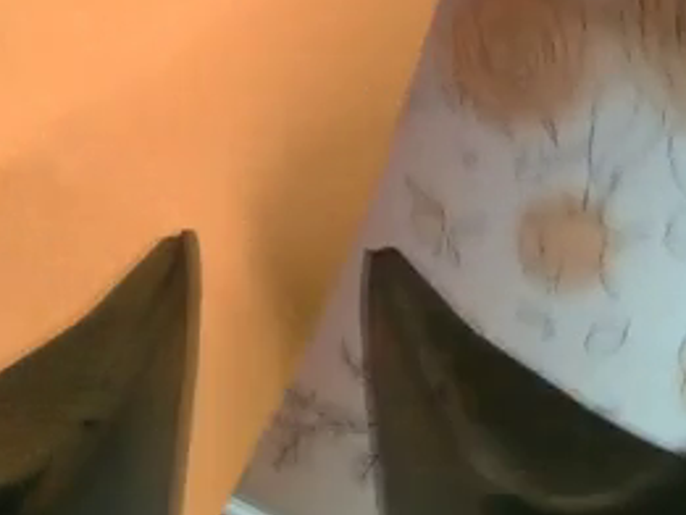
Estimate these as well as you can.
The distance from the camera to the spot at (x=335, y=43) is 19.3 centimetres.
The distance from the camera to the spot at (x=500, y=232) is 21.1 centimetres.
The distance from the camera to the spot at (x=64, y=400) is 8.8 centimetres.
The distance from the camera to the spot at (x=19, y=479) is 6.3 centimetres.
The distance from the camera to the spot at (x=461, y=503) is 6.6 centimetres.
